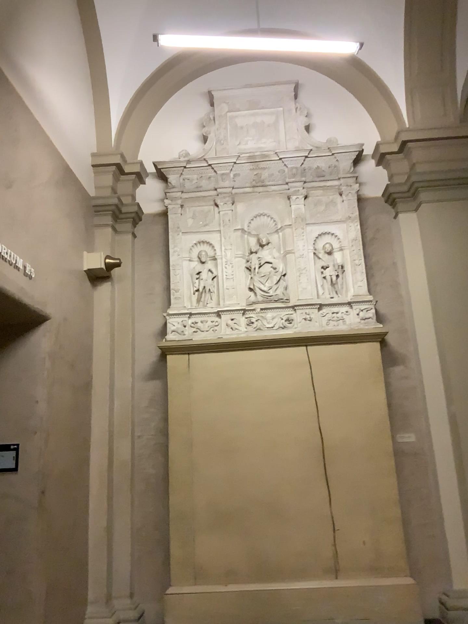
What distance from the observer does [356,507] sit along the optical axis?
4.77 meters

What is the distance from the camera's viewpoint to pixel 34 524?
3812 mm

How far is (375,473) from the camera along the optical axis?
15.9 feet

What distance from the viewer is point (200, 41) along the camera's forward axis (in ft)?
12.6

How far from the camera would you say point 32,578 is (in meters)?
3.68

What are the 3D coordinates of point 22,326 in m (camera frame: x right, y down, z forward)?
(-1.66, 0.17, 4.08)

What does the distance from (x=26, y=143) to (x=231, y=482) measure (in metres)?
3.41

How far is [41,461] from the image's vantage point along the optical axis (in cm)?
400

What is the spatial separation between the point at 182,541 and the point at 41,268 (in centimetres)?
278

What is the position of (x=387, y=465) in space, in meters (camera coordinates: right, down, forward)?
(1.44, 1.50, 4.86)

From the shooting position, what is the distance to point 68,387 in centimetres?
438

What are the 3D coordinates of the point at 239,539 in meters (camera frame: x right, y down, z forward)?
(0.05, 2.13, 4.75)

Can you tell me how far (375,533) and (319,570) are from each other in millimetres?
601

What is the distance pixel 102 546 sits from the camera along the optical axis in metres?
4.75

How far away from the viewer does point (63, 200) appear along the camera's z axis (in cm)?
462

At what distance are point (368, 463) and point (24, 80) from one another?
435 cm

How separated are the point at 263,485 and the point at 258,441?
400mm
